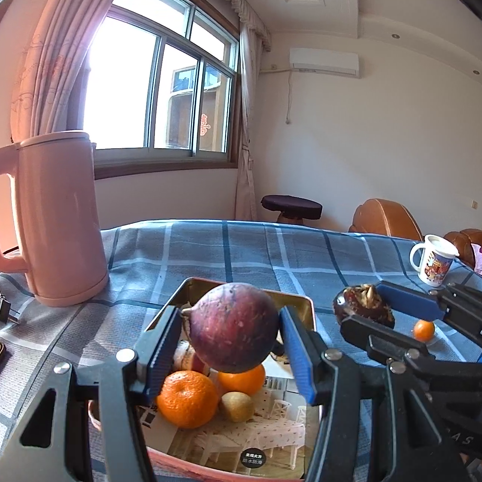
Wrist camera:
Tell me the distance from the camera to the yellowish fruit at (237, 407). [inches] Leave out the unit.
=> 5.5
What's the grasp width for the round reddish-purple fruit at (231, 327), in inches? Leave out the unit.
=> 1.8
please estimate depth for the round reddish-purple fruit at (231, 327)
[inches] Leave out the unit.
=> 4.0
